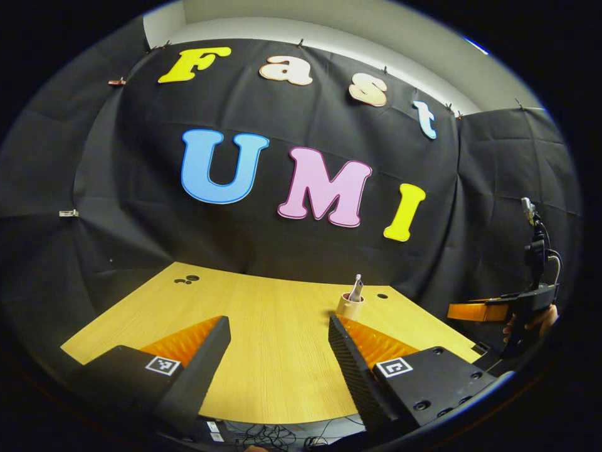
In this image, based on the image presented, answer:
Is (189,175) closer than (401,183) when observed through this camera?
Yes

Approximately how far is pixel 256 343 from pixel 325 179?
66.2 centimetres

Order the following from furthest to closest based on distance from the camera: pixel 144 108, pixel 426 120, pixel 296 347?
pixel 426 120 > pixel 144 108 > pixel 296 347

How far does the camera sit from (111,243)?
533mm

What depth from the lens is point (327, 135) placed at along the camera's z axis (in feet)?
2.352

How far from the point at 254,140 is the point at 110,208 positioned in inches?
26.07

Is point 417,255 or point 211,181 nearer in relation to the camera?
point 211,181

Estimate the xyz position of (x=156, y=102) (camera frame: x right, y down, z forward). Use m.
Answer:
(-0.586, -0.605, 0.524)

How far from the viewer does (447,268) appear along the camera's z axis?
0.880 m

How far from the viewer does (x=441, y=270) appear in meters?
0.894

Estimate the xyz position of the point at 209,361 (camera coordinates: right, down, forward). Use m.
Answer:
(-0.049, 0.086, 0.079)

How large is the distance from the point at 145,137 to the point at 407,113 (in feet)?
3.896

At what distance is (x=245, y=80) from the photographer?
58.8cm

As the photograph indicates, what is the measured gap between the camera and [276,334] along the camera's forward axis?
453 millimetres

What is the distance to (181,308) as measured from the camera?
451mm

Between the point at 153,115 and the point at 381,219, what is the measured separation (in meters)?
1.114

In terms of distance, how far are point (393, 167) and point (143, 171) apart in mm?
1049

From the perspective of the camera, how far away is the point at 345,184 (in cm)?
77.1

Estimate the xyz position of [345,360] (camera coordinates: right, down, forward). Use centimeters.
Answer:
(2.9, 9.0, 9.3)

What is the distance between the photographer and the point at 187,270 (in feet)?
2.314

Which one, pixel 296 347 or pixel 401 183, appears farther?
pixel 401 183

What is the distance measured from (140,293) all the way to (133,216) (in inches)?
15.24

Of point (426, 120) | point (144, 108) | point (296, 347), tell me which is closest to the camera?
point (296, 347)
